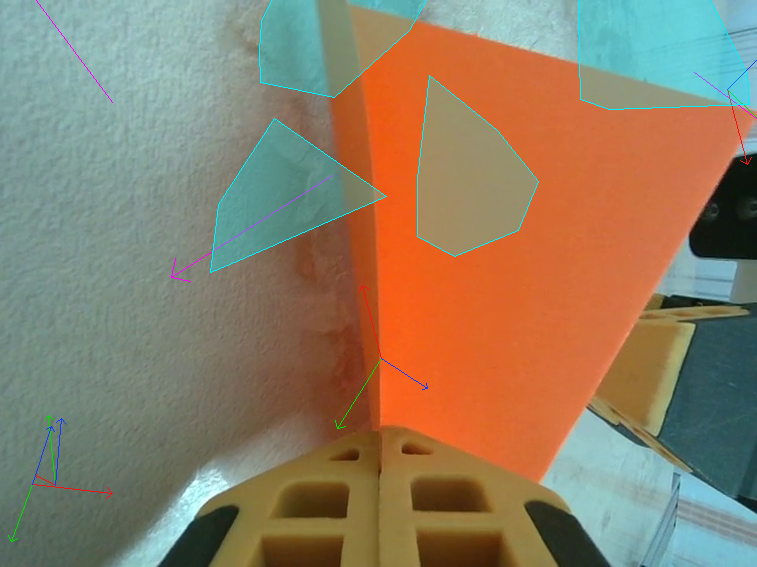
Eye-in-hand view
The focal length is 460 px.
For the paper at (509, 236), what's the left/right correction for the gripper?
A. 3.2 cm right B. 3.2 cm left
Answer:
A. 3.2 cm right
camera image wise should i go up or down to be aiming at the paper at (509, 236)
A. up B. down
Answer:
A. up
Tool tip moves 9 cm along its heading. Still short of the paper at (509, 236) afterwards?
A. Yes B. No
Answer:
B. No
